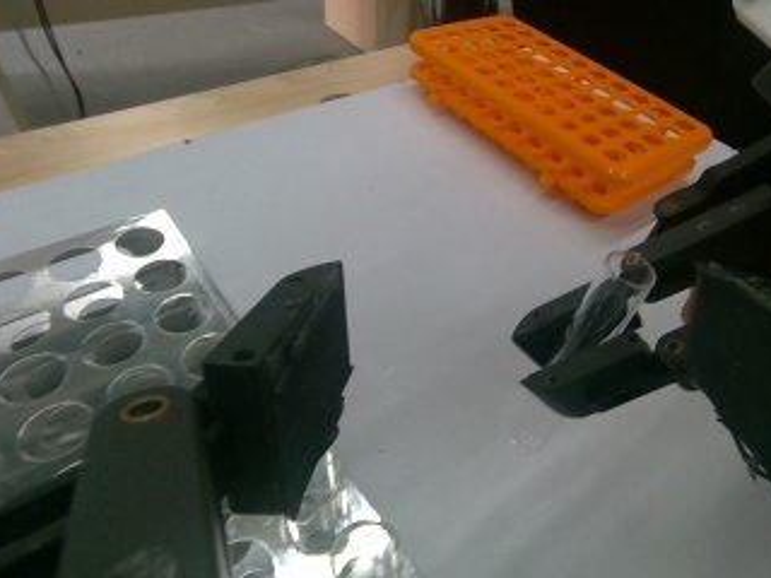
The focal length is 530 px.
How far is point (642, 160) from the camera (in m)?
0.358
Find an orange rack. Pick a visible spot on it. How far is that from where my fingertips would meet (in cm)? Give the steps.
Where the fingertips would meet: pixel (511, 298), depth ≈ 11.2 cm
Orange rack: pixel (608, 143), depth ≈ 36.6 cm
Forward = object depth − fingertip depth = 36.6 − 11.2 = 25.4 cm
Right of the fingertips ≈ 9.1 cm
Down from the fingertips ≈ -10.4 cm
Straight-line distance = √(forward² + right² + down²) = √(25.4² + 9.1² + (-10.4)²) = 28.9 cm
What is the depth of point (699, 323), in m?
0.099
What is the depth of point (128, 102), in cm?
162.2
